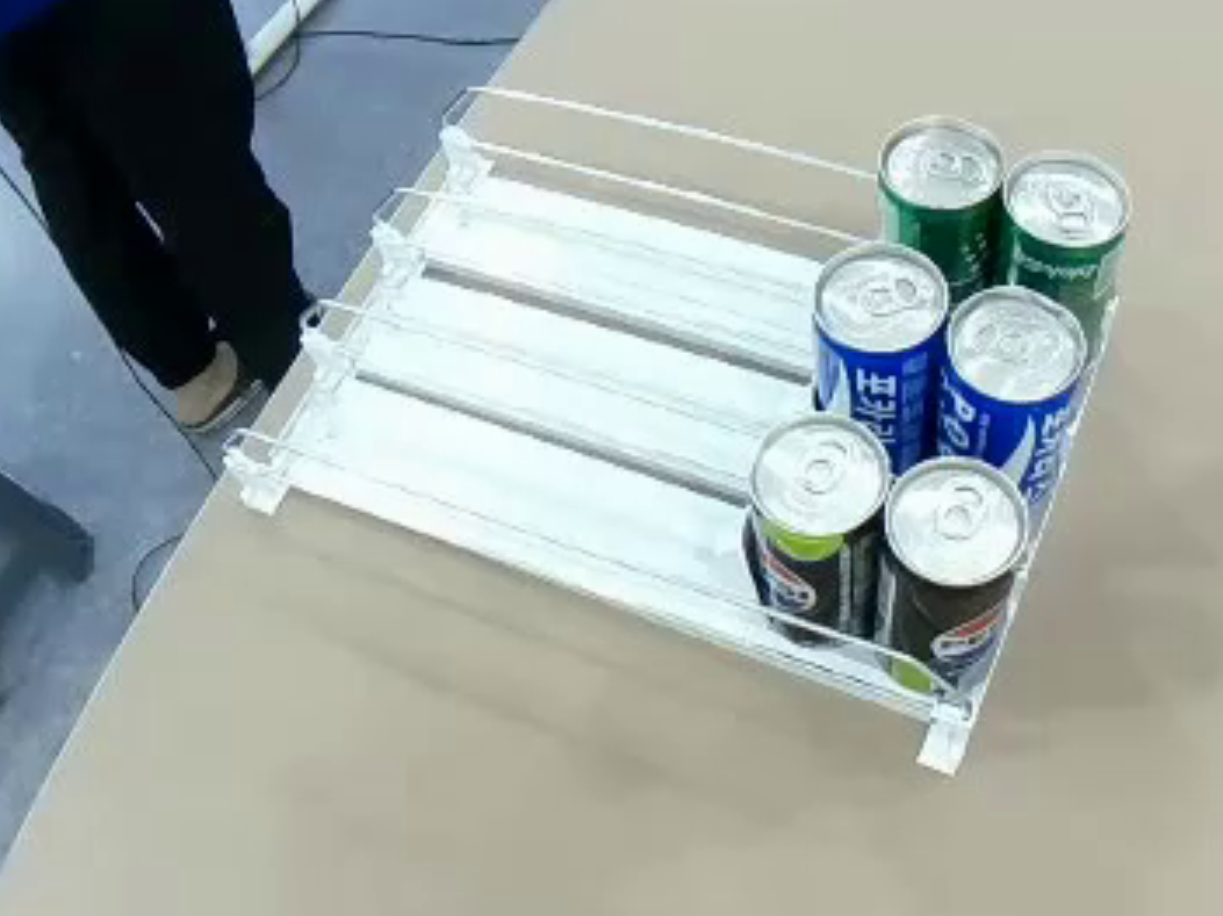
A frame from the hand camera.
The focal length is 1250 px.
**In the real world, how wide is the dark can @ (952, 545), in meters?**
In reality, the dark can @ (952, 545) is 0.046 meters wide.

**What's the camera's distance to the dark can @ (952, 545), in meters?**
The dark can @ (952, 545) is at a depth of 0.431 meters.

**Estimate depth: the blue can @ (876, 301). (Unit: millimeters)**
The depth of the blue can @ (876, 301) is 457 millimeters.

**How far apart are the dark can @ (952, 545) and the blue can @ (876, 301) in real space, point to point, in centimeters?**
Between the dark can @ (952, 545) and the blue can @ (876, 301), the distance is 9.9 centimeters.

